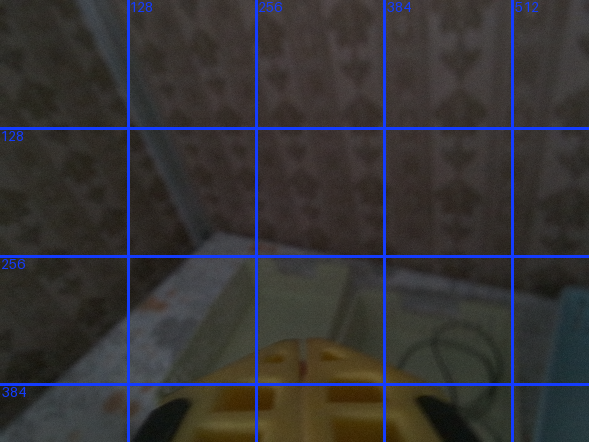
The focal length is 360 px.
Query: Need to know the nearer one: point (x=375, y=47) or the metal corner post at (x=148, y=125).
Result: Point (x=375, y=47).
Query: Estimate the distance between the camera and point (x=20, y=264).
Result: 64.0 cm.
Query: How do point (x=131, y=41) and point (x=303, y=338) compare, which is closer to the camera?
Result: Point (x=303, y=338).
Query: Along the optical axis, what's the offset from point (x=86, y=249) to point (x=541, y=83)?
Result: -32.0 cm.
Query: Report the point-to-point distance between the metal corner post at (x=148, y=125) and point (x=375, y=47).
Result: 53.5 cm.
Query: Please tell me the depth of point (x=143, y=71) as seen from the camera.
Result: 74.4 cm.
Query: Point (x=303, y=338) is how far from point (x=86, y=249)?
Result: 48.7 cm.
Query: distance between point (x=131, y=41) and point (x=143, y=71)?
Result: 5.9 cm.
